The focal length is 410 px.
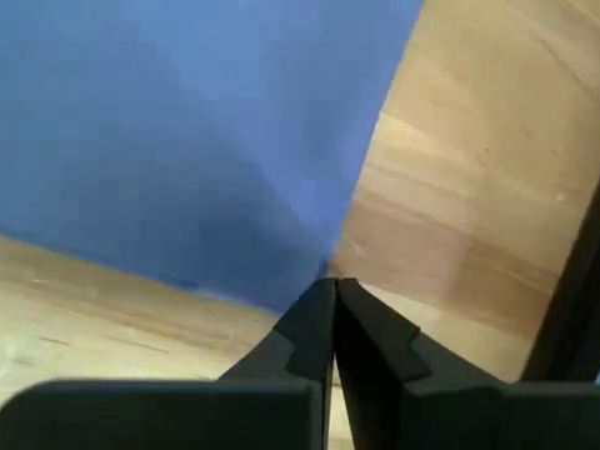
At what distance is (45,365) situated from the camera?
0.092 metres

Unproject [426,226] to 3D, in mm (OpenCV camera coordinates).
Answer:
(34, 1, 109)

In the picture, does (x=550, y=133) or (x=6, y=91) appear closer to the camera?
(x=6, y=91)

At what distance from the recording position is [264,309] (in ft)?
0.336

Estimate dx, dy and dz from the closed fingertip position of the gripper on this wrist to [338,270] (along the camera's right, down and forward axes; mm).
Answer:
(-1, -7, -3)

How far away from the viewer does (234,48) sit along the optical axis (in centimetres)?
9.3

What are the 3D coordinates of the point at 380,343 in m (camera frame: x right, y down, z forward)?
(0.013, 0.020, 0.067)

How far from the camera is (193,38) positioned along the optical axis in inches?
3.58

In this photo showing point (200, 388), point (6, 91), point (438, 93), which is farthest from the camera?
point (438, 93)

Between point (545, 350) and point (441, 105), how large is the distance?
8.2 centimetres

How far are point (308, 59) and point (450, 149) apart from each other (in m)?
0.044

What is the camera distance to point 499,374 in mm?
121

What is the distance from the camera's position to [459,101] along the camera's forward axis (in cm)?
10.7

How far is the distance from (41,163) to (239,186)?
0.043m

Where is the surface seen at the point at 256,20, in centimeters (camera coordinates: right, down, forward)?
(-1.0, -4.7, 9.4)

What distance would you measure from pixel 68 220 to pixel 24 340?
0.029 meters

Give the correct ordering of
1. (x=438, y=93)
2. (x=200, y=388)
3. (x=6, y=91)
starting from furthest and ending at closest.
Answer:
(x=438, y=93), (x=6, y=91), (x=200, y=388)

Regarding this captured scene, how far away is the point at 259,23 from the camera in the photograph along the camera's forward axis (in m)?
0.094

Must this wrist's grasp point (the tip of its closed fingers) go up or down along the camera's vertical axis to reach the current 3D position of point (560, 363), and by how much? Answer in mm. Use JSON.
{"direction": "down", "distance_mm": 23}

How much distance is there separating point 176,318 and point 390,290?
55 mm

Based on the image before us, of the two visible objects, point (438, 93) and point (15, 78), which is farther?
point (438, 93)

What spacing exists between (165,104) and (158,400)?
7.4 cm

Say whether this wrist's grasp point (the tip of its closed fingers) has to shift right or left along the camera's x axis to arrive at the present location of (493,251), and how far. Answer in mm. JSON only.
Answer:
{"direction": "right", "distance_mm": 44}

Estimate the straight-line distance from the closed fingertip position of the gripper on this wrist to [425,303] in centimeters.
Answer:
2.4

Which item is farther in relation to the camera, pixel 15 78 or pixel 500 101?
pixel 500 101

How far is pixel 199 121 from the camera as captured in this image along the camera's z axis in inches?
3.69

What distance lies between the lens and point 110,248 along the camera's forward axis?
93mm
